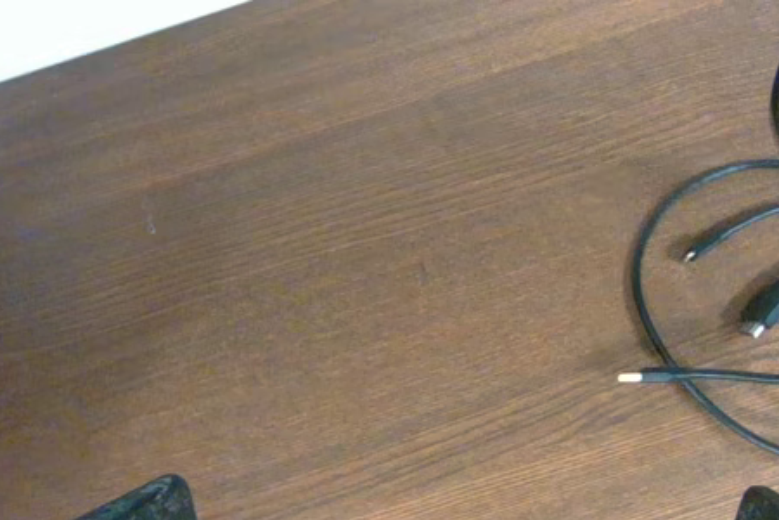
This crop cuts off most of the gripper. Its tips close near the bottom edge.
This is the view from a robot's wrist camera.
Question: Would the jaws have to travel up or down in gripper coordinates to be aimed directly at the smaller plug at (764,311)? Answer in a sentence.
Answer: For pointing at the smaller plug at (764,311), the required vertical shift in gripper coordinates is down.

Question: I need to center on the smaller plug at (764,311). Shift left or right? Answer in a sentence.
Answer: In this image, the smaller plug at (764,311) sits on the gripper's right.

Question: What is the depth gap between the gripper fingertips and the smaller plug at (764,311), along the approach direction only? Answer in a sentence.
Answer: The smaller plug at (764,311) lies ahead of the gripper tips, along the gripper axis, by 255 millimetres.

